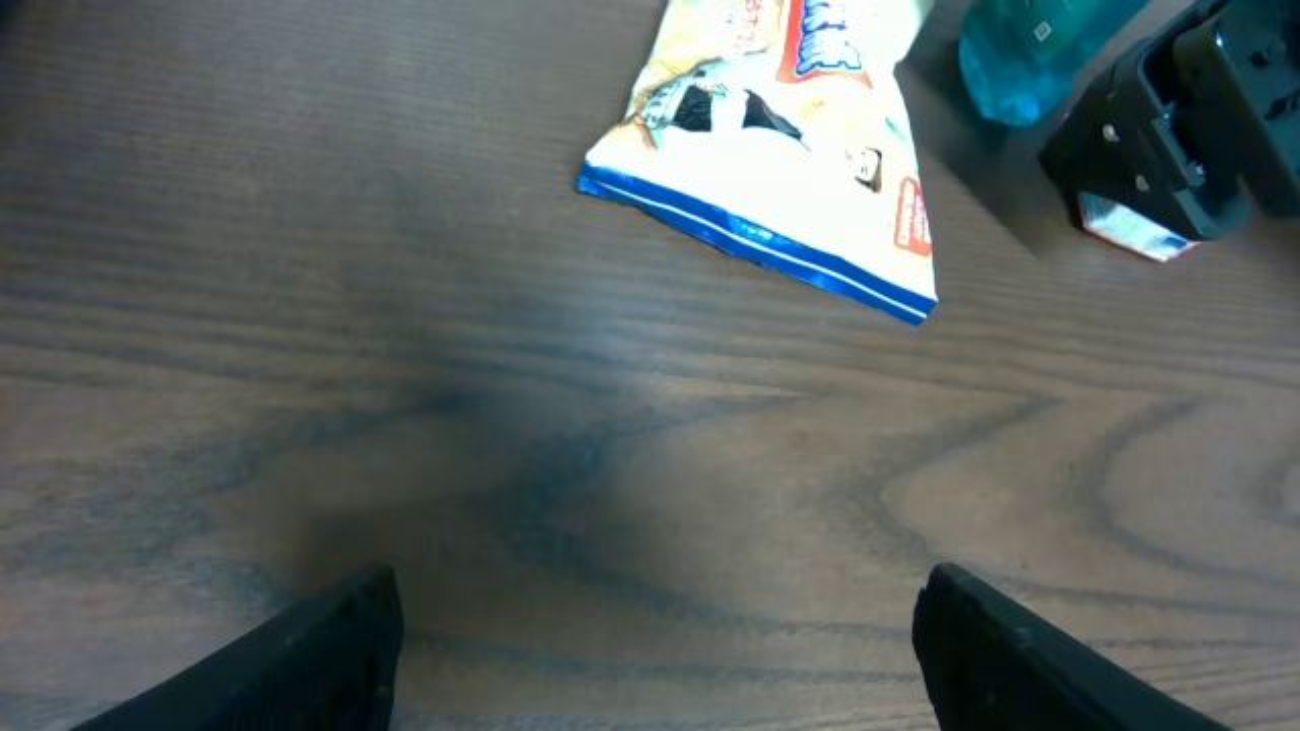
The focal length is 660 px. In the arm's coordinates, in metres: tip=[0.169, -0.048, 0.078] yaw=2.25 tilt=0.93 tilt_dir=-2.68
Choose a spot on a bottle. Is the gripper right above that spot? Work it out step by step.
Bottle: at (1030, 39)
Spot straight below the gripper: (551, 635)
Offset right in the picture ≈ 0.180 m
Offset up in the picture ≈ 0.237 m
Picture right, in the arm's axes = (cos(yaw), sin(yaw)) = (cos(2.25), sin(2.25)) = (-0.628, 0.778)
Picture up, in the arm's axes = (-sin(yaw), cos(yaw)) = (-0.778, -0.628)
Move = offset right × picture right + offset up × picture up = 0.180 × (-0.628, 0.778) + 0.237 × (-0.778, -0.628) = (-0.297, -0.009) m
Target = tip + move = (0.169, -0.048) + (-0.297, -0.009) = (-0.128, -0.057) m
Distance to move = √((-0.297)² + (-0.009)²) = 0.297 m
Lined up (within 0.02 m)? 0.297 ≥ 0.02, so no
